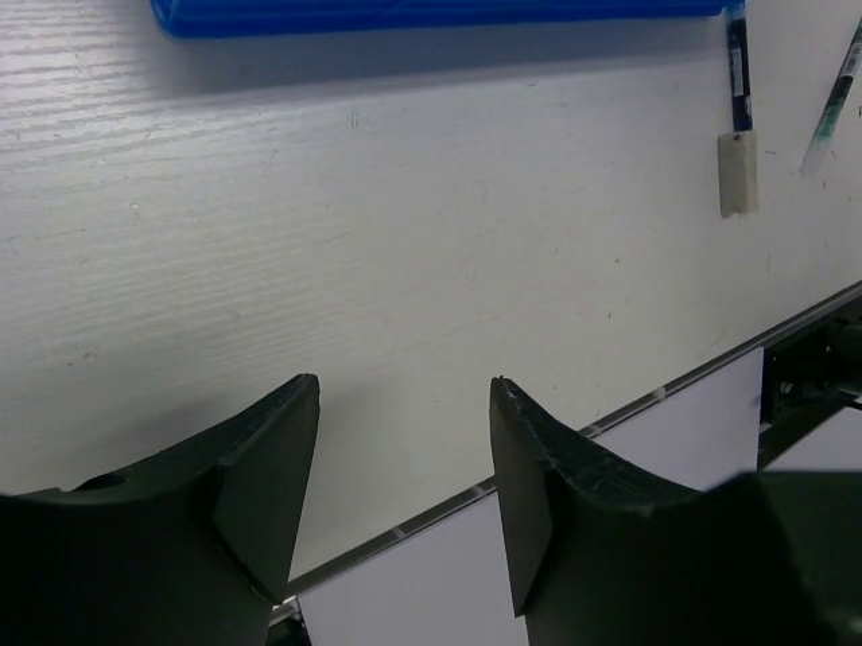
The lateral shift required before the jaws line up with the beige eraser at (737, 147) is 0.215 metres to the right.
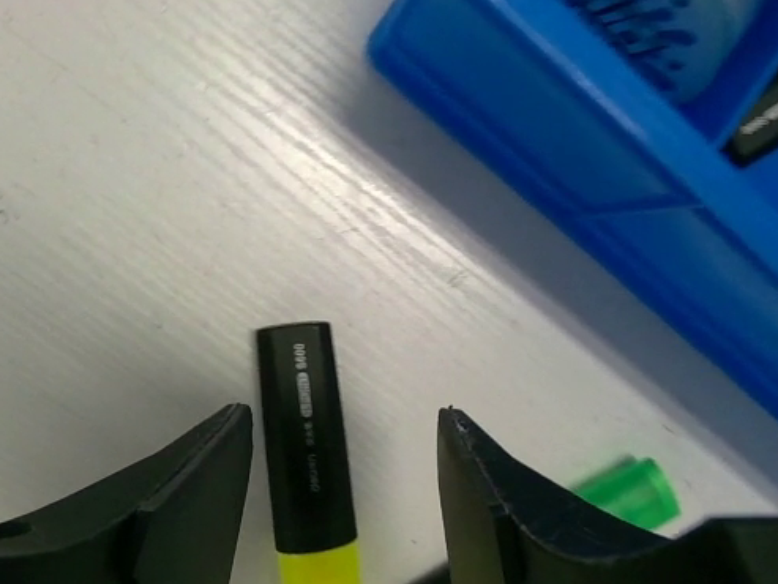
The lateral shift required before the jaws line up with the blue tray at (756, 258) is 0.094 metres to the right.
